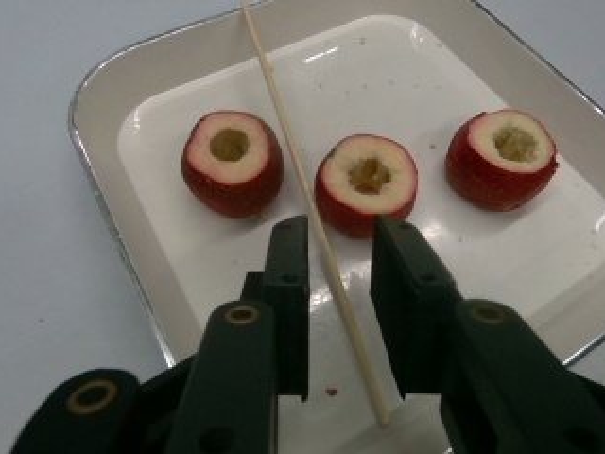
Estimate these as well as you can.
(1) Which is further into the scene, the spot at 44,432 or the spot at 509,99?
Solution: the spot at 509,99
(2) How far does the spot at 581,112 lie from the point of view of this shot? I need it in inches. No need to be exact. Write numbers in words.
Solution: five inches
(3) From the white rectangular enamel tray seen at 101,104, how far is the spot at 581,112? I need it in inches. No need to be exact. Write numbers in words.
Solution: six inches
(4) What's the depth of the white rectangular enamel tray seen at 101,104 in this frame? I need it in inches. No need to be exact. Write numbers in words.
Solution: five inches
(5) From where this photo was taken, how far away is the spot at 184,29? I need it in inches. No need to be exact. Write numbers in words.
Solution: six inches
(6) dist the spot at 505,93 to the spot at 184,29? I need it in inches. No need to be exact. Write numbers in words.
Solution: five inches
